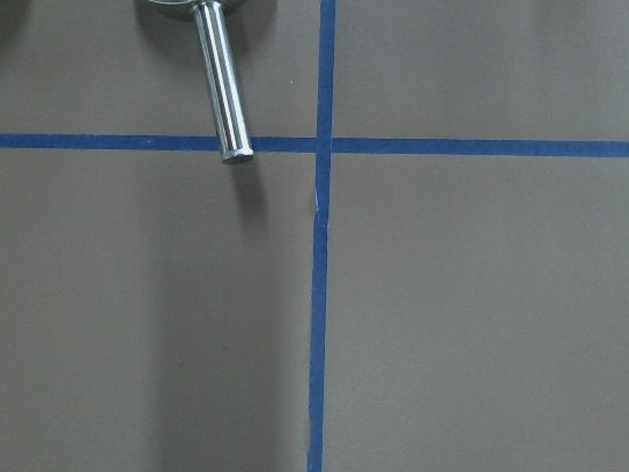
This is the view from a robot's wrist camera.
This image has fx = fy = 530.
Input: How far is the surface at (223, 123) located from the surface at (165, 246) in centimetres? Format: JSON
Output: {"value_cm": 10.6}
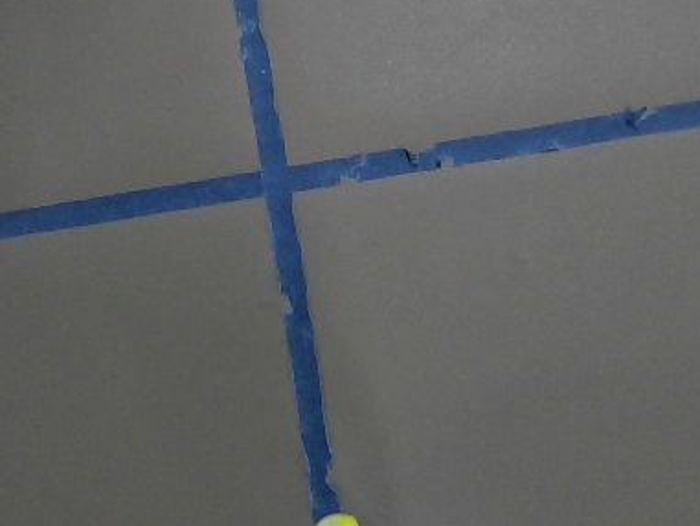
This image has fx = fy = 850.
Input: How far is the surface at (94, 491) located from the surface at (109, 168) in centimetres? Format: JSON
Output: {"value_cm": 11.1}
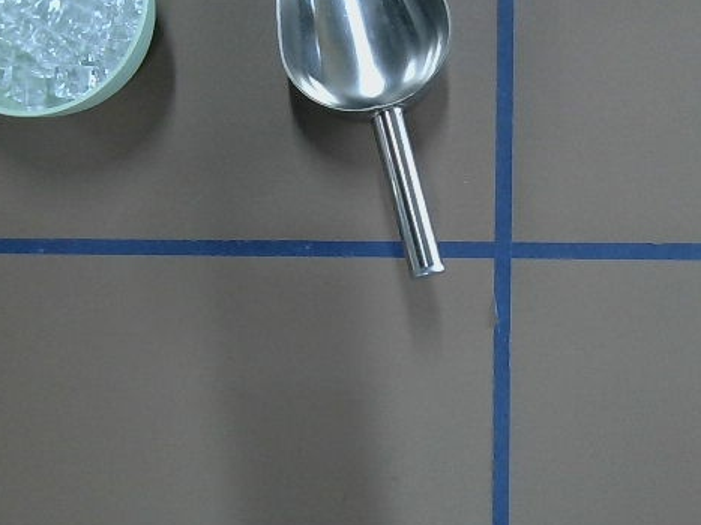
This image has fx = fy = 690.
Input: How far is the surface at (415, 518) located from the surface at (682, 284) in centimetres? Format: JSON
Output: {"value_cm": 21.2}
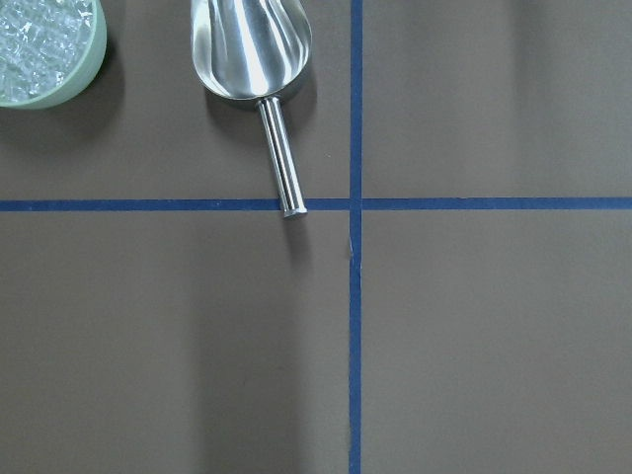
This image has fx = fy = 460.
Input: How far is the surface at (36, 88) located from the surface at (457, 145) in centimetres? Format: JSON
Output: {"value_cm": 35.1}
